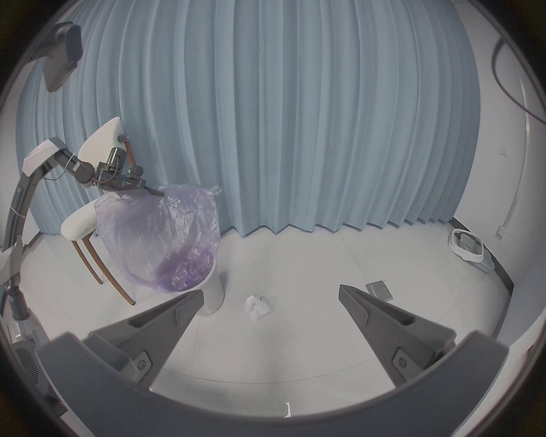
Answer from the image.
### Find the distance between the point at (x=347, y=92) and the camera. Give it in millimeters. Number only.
486

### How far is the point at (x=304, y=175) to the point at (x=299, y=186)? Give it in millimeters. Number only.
71

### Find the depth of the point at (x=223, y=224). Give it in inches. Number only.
35.4

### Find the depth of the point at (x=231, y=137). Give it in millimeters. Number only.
580

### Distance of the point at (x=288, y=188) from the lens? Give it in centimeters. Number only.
78.9

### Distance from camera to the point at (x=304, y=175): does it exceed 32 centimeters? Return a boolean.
True

